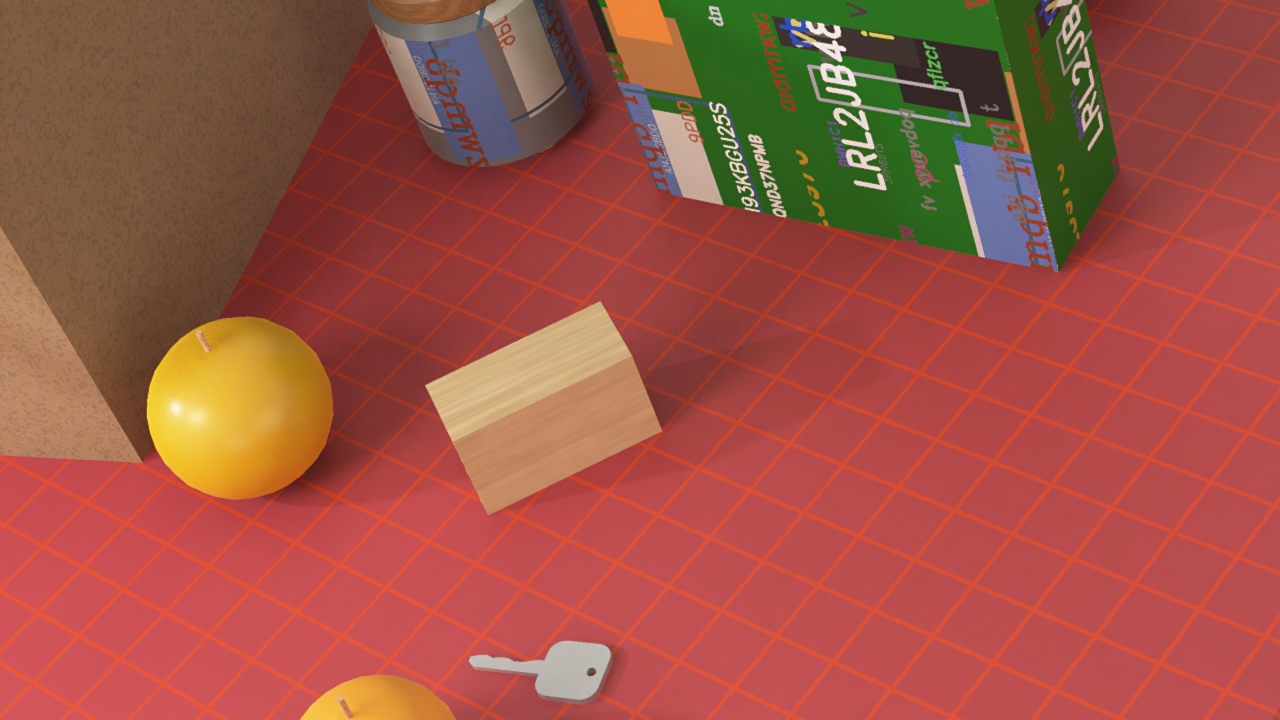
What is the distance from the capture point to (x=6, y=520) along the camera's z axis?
1.168 metres

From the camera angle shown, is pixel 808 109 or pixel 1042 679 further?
pixel 808 109

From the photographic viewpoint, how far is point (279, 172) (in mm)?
1266

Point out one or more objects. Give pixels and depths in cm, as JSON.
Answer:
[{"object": "block", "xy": [545, 407], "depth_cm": 106.8}]

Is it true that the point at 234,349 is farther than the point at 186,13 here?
No

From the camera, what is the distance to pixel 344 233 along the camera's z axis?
1238mm

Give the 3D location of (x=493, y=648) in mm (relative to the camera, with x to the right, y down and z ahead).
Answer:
(-55, 109, 1044)

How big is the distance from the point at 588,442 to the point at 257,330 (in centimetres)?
14.2

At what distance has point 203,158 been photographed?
1.206 m

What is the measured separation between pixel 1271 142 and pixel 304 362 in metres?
0.400

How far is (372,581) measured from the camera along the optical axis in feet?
3.560

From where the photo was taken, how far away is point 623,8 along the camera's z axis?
111.5 cm

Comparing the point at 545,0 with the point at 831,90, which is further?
the point at 545,0

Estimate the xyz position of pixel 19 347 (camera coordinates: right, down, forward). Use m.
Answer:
(-0.254, -0.005, 1.132)

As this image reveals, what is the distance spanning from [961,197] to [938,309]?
46 millimetres

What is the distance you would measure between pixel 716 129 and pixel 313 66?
24.0 centimetres

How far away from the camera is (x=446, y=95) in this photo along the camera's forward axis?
120.6cm

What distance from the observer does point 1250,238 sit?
1.082m
